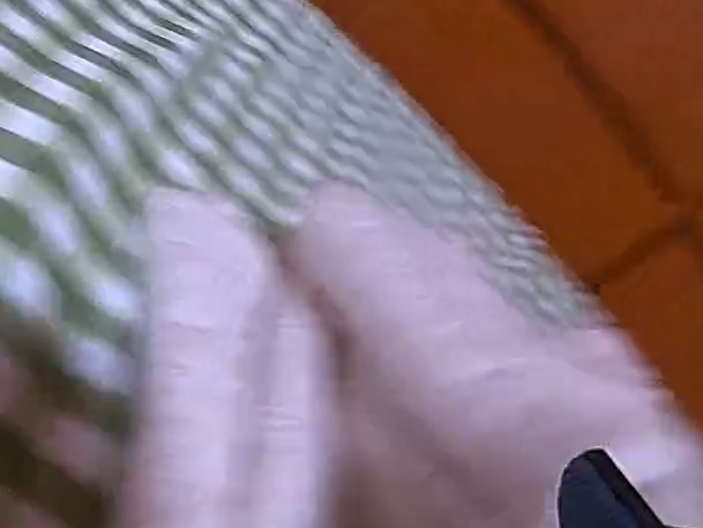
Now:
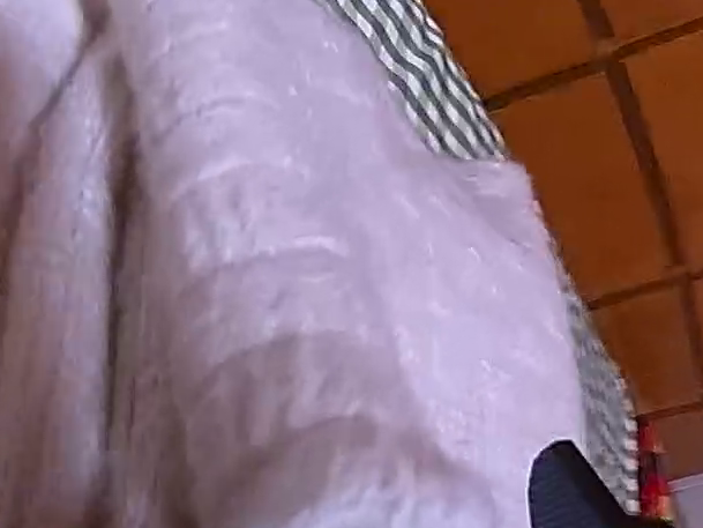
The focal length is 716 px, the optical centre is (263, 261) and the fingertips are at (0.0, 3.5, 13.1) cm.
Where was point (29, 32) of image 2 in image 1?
[243, 273]
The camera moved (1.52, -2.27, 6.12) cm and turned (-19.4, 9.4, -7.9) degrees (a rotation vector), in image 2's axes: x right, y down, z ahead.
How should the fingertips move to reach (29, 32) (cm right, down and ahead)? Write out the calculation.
Match in image 1: (243, 273)
Lens distortion: too large to triangulate
Depth by eye ≈ 15.6 cm
Right of the camera ≈ -5.5 cm
Down from the camera ≈ -5.4 cm
Offset = (right, down, depth) - fingertips = (-5.5, -5.4, 15.6) - (0.0, 3.5, 13.1) = (-5.5, -8.9, 2.5) cm
If I closed now, would that point be between the fingertips? no
